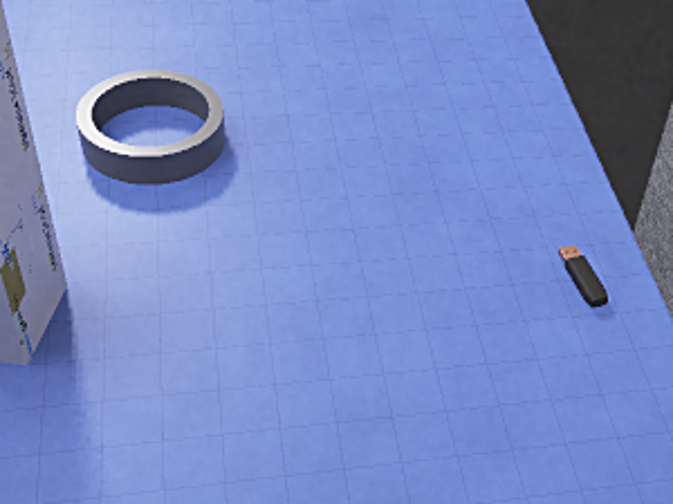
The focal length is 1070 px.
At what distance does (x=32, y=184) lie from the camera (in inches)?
22.64

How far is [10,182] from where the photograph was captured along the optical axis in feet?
1.797

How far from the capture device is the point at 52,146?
2.417 ft

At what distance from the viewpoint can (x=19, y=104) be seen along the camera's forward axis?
1.791ft

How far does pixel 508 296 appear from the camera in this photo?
0.646m

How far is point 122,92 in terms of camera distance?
755 mm
